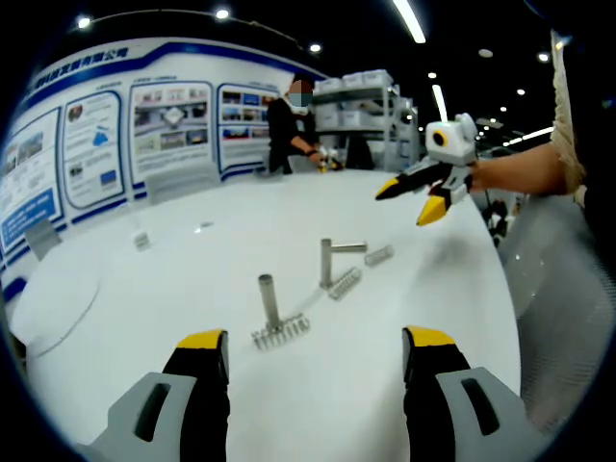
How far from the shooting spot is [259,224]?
440mm

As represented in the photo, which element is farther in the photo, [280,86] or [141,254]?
[280,86]

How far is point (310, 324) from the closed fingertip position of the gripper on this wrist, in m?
0.07

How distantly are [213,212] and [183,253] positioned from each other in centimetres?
26.6

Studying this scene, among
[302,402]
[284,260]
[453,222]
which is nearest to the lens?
[302,402]

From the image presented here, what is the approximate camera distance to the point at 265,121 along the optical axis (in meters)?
2.34

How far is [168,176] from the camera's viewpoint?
2.674 feet

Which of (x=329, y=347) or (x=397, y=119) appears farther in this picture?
(x=397, y=119)

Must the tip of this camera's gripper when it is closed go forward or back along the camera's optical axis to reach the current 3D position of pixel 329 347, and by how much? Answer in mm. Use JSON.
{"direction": "forward", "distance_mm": 39}

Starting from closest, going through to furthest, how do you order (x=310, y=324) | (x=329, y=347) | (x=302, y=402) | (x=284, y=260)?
(x=302, y=402) < (x=329, y=347) < (x=310, y=324) < (x=284, y=260)

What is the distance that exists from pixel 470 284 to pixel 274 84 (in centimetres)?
303.8

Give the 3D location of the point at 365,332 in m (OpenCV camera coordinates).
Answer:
(0.049, 0.089, 0.168)

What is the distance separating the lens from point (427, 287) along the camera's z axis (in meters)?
0.22

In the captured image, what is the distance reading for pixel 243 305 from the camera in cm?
20.5

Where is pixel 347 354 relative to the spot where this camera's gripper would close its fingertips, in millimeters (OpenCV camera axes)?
(26, 39, 31)

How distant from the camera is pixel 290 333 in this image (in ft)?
0.55

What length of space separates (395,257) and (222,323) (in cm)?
25.2

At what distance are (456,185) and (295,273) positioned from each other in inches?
9.66

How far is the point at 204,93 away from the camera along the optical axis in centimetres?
158.6

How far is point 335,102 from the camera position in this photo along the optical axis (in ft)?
8.46

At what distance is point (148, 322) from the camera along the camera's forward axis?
0.16 meters

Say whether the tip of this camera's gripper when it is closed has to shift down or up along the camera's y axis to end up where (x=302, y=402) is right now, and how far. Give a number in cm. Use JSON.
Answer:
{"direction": "down", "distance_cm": 5.7}

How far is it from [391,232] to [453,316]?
0.24 m

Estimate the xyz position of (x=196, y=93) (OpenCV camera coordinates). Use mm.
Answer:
(-1218, -1509, 1523)

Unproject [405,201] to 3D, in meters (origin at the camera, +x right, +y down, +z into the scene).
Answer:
(0.316, -0.115, 0.630)

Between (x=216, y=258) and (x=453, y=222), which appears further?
(x=453, y=222)

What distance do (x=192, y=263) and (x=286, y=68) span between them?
3.18 metres
